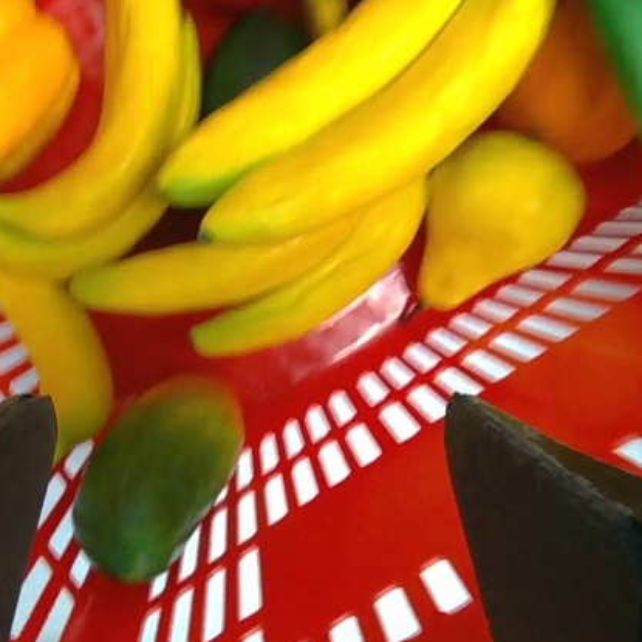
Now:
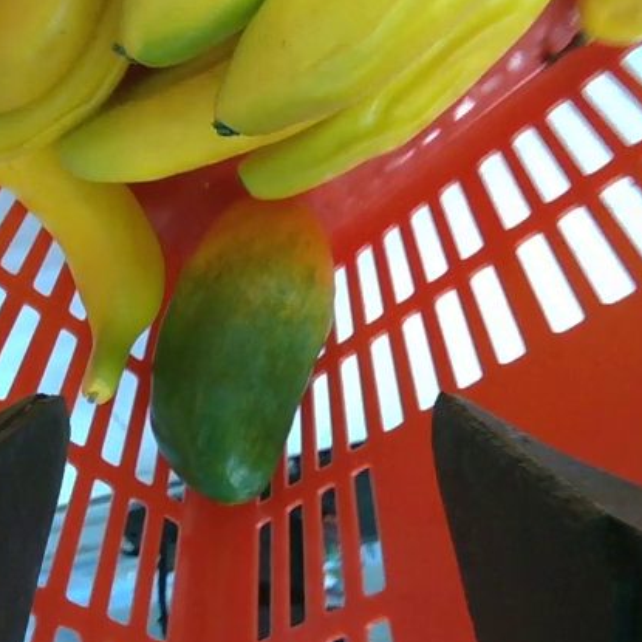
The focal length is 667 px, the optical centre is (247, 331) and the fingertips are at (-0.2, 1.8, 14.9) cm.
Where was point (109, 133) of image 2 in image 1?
[112, 272]
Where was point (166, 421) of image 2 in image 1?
[90, 502]
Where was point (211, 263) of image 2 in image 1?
[154, 391]
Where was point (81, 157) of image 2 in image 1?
[85, 284]
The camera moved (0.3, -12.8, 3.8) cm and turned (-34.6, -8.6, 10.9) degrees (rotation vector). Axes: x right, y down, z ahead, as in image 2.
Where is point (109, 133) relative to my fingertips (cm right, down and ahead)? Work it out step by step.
Same point in image 1: (112, 272)
Lens distortion: small
Without the rotation = (112, 272) rotated by (34.6, 8.6, -10.9) degrees = (138, -184)
Disparity in y = -184 − 133 = -317 px
Pixels from centre = -184 − 331 = -515 px
Depth = (focal length × move down − pixels from centre × move ahead) / disparity = (667 × (-12.8) − (-515) × 3.8) / (-317) = (-8537.6 − (-1957)) / (-317) = -6580.6 / (-317) = 20.8 cm
Right of the camera = (x − centre x) × depth / focal length = (109 − 247) × 20.8 / 667 = -4.3 cm
Down from the camera = (y − centre y) × depth / focal length = (133 − 331) × 20.8 / 667 = -6.2 cm
Offset = (right, down, depth) − fingertips = (-4.3, -6.2, 20.8) − (-0.2, 1.8, 14.9) = (-4.1, -8.0, 5.9) cm
Would the fingertips close on that exact spot? no
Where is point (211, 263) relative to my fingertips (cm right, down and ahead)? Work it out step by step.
Same point in image 1: (154, 391)
Lens distortion: small
Without the rotation = (154, 391) rotated by (34.6, 8.6, -10.9) degrees = (224, -32)
Disparity in y = -32 − 263 = -295 px
Pixels from centre = -32 − 331 = -363 px
Depth = (focal length × move down − pixels from centre × move ahead) / disparity = (667 × (-12.8) − (-363) × 3.8) / (-295) = (-8537.6 − (-1379.4)) / (-295) = -7158.2 / (-295) = 24.3 cm
Right of the camera = (x − centre x) × depth / focal length = (211 − 247) × 24.3 / 667 = -1.3 cm
Down from the camera = (y − centre y) × depth / focal length = (263 − 331) × 24.3 / 667 = -2.5 cm
Offset = (right, down, depth) − fingertips = (-1.3, -2.5, 24.3) − (-0.2, 1.8, 14.9) = (-1.1, -4.3, 9.4) cm
Would the fingertips close on that exact spot? no
